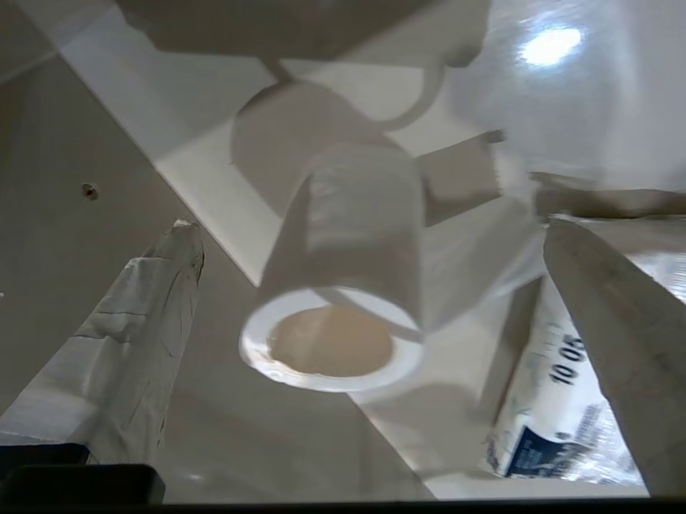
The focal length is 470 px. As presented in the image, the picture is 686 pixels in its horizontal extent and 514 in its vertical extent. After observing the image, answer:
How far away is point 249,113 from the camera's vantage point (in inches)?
8.25

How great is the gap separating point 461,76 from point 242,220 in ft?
0.43

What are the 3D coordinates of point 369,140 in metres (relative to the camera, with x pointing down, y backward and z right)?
(-0.053, -0.210, 0.012)

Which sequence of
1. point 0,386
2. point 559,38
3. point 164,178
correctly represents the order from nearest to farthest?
point 0,386 < point 559,38 < point 164,178

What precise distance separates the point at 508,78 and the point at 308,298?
4.82 inches

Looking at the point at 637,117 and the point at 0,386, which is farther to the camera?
the point at 637,117

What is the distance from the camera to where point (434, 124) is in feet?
0.66

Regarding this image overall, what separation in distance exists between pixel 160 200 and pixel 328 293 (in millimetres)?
131

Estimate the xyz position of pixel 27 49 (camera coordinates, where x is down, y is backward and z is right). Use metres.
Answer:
(-0.086, -0.187, -0.131)

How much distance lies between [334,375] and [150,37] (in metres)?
0.16

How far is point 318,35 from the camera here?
0.608 feet

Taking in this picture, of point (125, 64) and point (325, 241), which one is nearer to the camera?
point (325, 241)

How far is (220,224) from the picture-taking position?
0.25 m

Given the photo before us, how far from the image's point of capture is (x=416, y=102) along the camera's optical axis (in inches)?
7.74

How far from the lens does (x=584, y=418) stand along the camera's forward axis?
0.24 metres

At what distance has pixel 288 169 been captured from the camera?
225 millimetres

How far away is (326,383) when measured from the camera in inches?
6.41

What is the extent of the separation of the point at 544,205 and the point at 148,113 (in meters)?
0.19

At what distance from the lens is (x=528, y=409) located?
0.25 metres

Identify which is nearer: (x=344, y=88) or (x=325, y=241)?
(x=325, y=241)

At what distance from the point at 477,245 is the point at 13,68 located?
221 millimetres

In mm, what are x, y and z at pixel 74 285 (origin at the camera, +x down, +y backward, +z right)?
(11, -174, -104)

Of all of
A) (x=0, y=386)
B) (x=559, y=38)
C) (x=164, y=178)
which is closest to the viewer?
(x=0, y=386)
